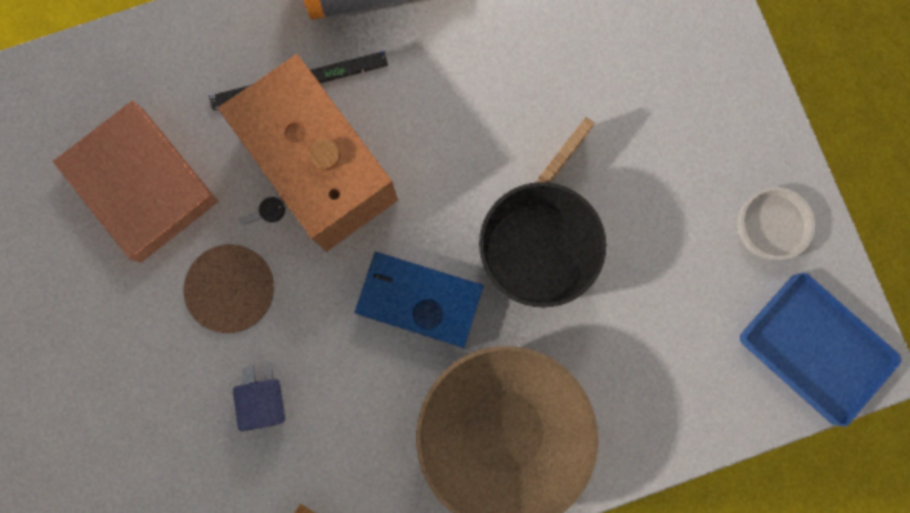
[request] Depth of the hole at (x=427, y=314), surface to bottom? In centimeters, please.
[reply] 1.3 cm
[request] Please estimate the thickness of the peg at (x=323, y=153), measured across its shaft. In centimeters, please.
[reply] 2.7 cm
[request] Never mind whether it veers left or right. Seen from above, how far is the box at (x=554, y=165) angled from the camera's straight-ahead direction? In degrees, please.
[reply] 35 degrees
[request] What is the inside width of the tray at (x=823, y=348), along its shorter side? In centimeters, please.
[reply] 8.9 cm
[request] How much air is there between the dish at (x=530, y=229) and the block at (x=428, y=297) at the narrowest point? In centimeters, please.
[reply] 0.8 cm
